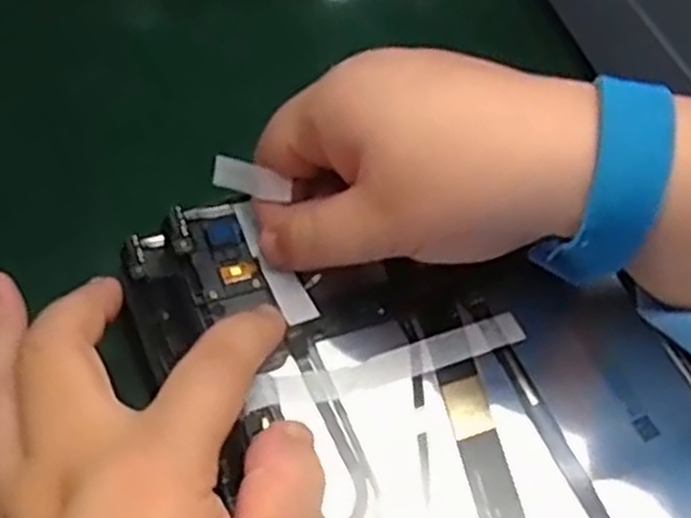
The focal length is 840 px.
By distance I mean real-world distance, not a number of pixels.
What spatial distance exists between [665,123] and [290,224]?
0.108m

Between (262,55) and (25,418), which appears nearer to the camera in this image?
(25,418)

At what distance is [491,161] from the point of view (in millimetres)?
218

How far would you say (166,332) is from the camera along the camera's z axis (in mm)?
284

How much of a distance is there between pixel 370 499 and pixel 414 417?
30 mm

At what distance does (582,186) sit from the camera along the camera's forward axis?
0.705 ft

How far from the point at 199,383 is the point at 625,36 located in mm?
273

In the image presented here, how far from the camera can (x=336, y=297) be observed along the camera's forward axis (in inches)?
10.57

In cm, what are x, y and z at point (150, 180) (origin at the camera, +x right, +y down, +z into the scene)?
(-8.3, -3.4, 35.7)

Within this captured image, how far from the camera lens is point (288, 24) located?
1.379ft

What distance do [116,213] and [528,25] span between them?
0.757 ft

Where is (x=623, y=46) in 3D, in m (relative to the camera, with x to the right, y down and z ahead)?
(0.128, -0.097, 0.389)

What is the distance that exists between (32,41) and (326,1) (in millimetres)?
146

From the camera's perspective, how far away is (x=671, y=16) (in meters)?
0.361

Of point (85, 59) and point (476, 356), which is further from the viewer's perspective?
point (85, 59)

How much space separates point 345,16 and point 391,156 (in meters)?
0.221

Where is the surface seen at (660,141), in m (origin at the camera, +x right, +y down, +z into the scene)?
(0.080, -0.030, 0.215)

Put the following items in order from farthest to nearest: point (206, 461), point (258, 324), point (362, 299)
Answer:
1. point (362, 299)
2. point (258, 324)
3. point (206, 461)

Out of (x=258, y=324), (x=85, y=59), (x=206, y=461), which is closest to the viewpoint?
(x=206, y=461)

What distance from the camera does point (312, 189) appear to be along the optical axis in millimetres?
266

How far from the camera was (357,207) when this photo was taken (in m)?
0.236

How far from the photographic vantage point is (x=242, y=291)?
0.870ft

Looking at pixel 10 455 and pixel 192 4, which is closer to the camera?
pixel 10 455
